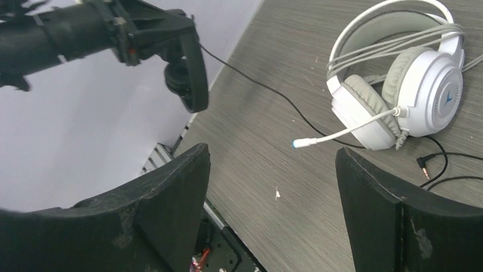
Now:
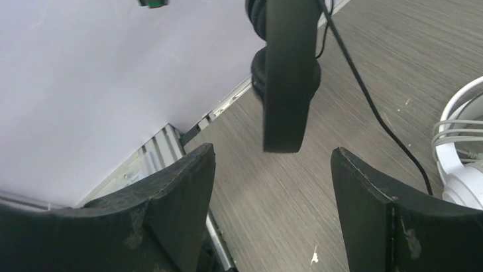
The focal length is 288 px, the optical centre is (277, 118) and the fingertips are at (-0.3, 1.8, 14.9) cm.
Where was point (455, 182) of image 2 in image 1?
[332, 98]
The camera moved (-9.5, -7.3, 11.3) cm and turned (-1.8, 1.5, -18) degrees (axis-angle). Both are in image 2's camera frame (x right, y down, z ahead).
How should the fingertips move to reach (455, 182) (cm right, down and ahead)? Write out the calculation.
Same point in image 1: (332, 98)
Lens distortion: small
Without the rotation = (332, 98) rotated by (1.8, -1.5, 18) degrees = (329, 106)
Parallax in x = 329 - 455 = -126 px
Pixels from centre = 329 - 277 = 52 px
Depth = (focal length * move right - pixels from centre * move ahead) / parallax = (288 * (-9.5) - 52 * 11.3) / (-126) = (-2736 - 587.6) / (-126) = -3323.6 / (-126) = 26.4 cm
Right of the camera: about 16.5 cm
Down from the camera: about 5.9 cm
From the fingertips = (right, down, depth) - fingertips = (16.5, 5.9, 26.4) - (-0.3, 1.8, 14.9) = (16.8, 4.1, 11.5) cm
Would the fingertips close on that exact spot? no
